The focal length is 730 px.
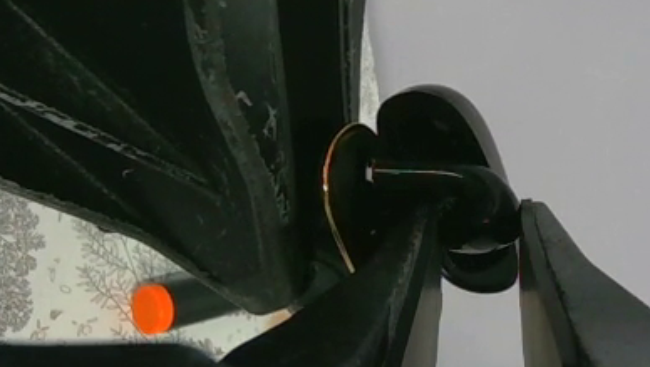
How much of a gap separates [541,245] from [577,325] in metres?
0.028

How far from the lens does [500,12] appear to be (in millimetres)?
653

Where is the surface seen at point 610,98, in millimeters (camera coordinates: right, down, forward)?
(249, -74, 598)

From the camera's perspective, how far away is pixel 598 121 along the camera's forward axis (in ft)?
1.999

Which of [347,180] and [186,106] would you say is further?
[347,180]

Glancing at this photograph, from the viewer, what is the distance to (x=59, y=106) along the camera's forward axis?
11.7cm

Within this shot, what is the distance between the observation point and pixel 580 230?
25.20 inches

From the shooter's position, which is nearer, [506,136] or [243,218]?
[243,218]

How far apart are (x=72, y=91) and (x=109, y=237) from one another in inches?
16.44

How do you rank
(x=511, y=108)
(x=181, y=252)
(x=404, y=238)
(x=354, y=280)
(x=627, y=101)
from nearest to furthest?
(x=354, y=280) → (x=404, y=238) → (x=181, y=252) → (x=627, y=101) → (x=511, y=108)

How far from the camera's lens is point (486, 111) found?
2.234 feet

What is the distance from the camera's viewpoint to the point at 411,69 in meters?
0.728

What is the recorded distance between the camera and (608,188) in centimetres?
61.4

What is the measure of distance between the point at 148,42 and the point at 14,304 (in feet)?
1.333

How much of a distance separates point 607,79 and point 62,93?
1.845ft

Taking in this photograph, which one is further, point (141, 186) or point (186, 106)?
point (141, 186)

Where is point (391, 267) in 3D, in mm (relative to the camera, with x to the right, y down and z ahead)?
(10, 12, 106)

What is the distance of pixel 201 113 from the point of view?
0.374ft

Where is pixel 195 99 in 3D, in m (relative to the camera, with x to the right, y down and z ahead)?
(-0.018, -0.013, 0.113)

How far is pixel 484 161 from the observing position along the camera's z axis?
0.146 metres

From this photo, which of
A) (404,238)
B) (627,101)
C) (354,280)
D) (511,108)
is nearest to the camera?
(354,280)

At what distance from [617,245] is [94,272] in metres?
0.417

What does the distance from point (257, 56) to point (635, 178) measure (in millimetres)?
567
